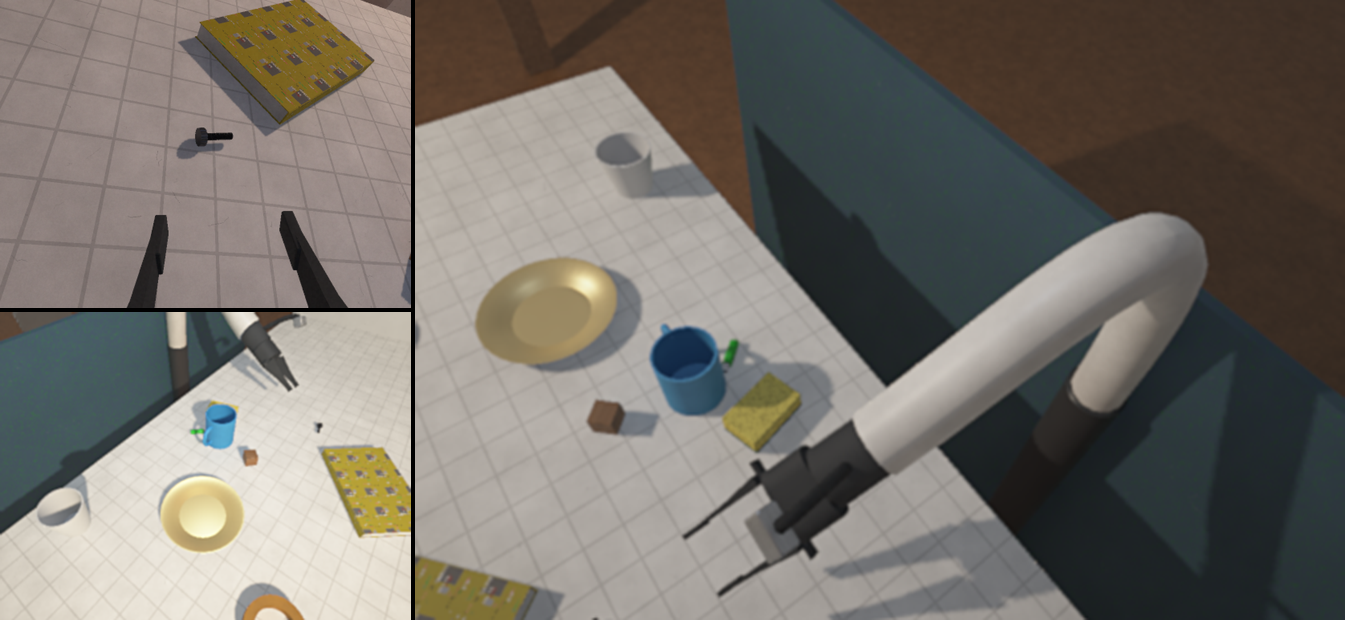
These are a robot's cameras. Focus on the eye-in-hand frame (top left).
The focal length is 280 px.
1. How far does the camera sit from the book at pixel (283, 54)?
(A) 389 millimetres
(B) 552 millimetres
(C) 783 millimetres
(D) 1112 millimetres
(A) 389 millimetres
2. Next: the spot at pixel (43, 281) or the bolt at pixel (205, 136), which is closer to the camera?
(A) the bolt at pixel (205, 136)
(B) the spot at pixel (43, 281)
(B) the spot at pixel (43, 281)
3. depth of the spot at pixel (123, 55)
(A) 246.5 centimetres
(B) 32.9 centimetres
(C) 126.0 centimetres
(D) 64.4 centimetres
(B) 32.9 centimetres
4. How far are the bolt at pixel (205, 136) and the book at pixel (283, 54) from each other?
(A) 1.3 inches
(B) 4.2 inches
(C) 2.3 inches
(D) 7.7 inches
(D) 7.7 inches
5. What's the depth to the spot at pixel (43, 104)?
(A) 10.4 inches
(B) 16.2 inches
(A) 10.4 inches
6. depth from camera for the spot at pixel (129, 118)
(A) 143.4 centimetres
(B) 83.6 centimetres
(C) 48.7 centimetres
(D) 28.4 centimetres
(D) 28.4 centimetres
